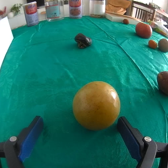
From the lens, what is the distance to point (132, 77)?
16.6 cm

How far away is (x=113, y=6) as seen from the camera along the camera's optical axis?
173.0cm

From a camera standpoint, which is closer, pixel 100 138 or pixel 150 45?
pixel 100 138

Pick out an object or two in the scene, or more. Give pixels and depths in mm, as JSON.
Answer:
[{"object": "round yellow fruit", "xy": [96, 105], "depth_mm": 81}, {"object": "dark wrinkled fruit", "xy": [83, 40], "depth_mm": 205}]

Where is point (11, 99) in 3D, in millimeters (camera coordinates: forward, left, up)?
(129, 113, -22)

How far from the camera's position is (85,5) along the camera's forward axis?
447 mm

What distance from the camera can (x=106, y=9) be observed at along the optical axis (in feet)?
5.636

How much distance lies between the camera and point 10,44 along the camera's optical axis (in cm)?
25.6

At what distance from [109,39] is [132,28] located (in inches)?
8.91

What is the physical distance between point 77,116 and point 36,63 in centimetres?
14.8

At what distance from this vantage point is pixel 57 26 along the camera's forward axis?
1.101 feet

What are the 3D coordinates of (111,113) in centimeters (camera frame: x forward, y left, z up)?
(8.4, -2.4, -2.5)

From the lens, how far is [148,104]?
130 millimetres

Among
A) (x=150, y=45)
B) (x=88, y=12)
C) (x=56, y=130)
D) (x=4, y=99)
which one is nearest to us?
(x=56, y=130)

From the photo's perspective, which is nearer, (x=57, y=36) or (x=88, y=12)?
(x=57, y=36)

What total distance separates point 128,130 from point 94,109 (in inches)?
1.60

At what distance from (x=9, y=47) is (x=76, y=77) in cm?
25.9

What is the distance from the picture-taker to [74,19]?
40.7 cm
